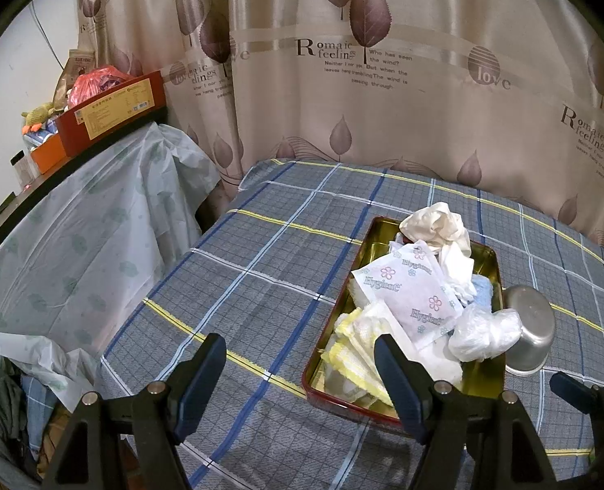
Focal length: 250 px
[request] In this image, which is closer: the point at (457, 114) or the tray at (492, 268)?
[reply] the tray at (492, 268)
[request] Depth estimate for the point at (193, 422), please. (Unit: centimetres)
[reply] 6.2 cm
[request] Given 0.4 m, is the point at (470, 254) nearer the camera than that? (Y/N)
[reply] Y
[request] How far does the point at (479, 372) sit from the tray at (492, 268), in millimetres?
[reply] 136 mm
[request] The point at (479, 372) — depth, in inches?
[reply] 7.1 in
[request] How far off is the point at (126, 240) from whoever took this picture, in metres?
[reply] 0.599 m
